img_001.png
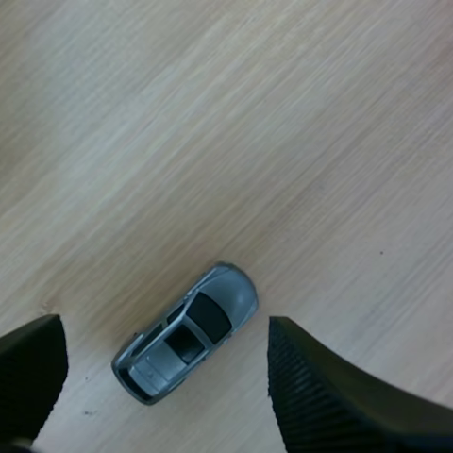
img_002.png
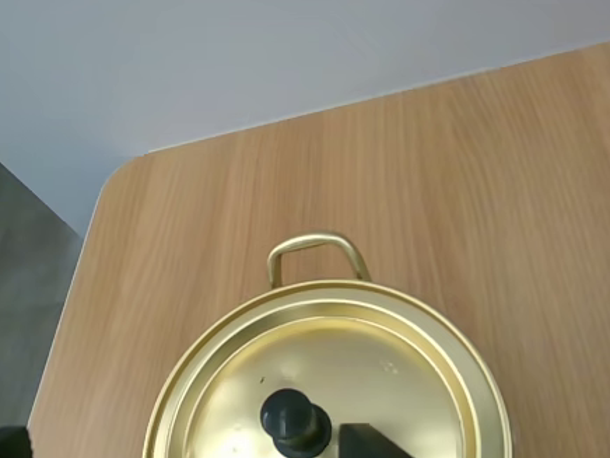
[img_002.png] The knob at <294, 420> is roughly 3.3 cm across.
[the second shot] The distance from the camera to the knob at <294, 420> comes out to 22.6 cm.
